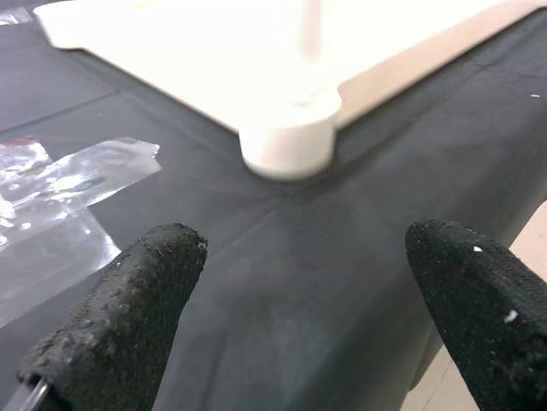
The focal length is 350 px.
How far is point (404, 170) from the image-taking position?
0.688 ft

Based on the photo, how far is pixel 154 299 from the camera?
7.0cm

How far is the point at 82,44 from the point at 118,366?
16.56 inches

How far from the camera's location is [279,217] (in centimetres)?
18.5

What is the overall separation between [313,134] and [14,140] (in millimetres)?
219

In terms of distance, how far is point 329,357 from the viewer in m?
0.13

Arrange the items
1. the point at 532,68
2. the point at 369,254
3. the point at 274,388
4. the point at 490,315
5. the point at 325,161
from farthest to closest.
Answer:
the point at 532,68, the point at 325,161, the point at 369,254, the point at 274,388, the point at 490,315

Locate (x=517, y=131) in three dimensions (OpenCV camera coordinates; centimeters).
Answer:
(16.8, -5.4, 23.7)

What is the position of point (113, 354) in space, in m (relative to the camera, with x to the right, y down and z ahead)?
(-0.027, 0.024, 0.057)

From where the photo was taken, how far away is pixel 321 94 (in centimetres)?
18.6

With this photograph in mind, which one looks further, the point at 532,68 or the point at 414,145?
the point at 532,68

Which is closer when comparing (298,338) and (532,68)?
(298,338)

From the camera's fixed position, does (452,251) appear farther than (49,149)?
No

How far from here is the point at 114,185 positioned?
8.29 inches

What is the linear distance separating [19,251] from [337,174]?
6.98 inches

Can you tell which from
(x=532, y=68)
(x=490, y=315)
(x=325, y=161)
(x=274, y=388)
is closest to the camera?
(x=490, y=315)

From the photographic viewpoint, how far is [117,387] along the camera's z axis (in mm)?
59

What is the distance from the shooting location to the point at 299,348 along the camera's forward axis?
13.4 cm

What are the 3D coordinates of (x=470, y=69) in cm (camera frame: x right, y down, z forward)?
(17.5, -12.4, 30.5)

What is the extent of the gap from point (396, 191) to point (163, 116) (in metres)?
0.18

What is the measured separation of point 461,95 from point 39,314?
31.1cm

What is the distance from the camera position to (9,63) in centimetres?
37.0

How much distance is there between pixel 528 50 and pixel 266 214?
32.9 centimetres
